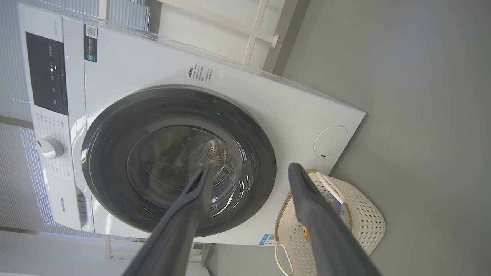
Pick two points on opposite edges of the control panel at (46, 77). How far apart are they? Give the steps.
Actual span ≈ 14.7 cm
Edges: (44, 37), (49, 109)
Span in the image = √((49 − 44)² + (109 − 37)²) = 72 px
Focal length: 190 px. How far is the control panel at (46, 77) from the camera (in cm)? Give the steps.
Distance = focal length × actual span / span in the image = 190 × 14.7 / 72 = 38.8 cm
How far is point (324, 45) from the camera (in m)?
0.835
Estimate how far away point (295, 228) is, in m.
0.625
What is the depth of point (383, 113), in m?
0.499
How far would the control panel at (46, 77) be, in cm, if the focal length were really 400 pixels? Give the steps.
Distance = focal length × actual span / span in the image = 400 × 14.7 / 72 = 81.7 cm
